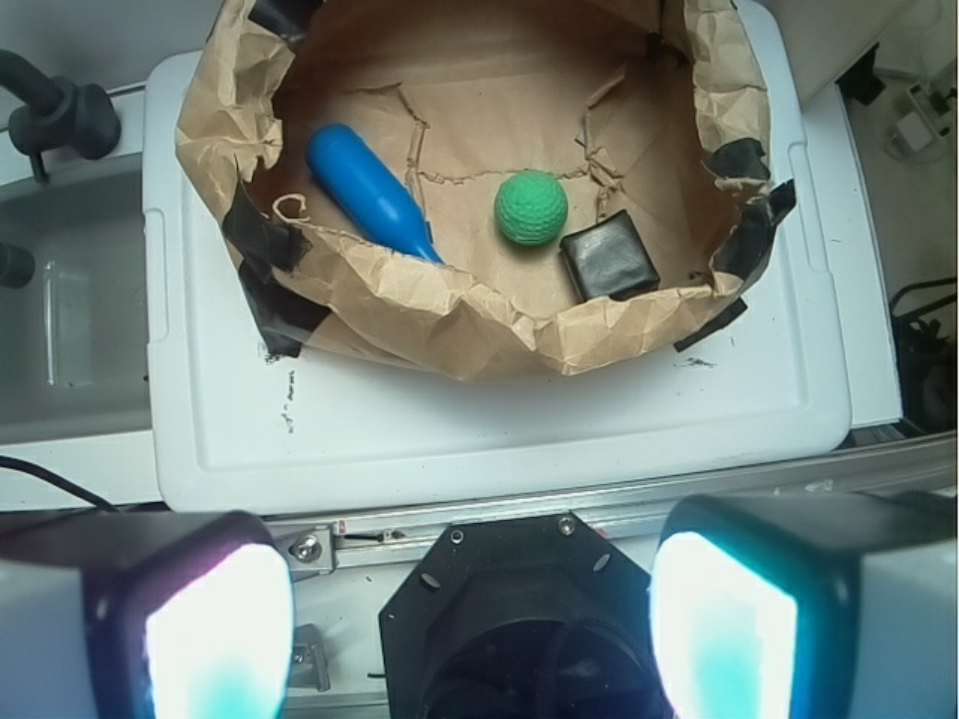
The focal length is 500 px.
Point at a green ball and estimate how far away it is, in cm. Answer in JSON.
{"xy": [532, 205], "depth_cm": 26.1}
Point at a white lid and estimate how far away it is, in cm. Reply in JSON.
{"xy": [495, 435], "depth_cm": 28.8}
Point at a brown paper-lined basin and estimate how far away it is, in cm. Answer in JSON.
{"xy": [450, 322], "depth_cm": 18.8}
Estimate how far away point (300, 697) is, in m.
0.278
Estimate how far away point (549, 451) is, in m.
0.286
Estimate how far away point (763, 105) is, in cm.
19.6
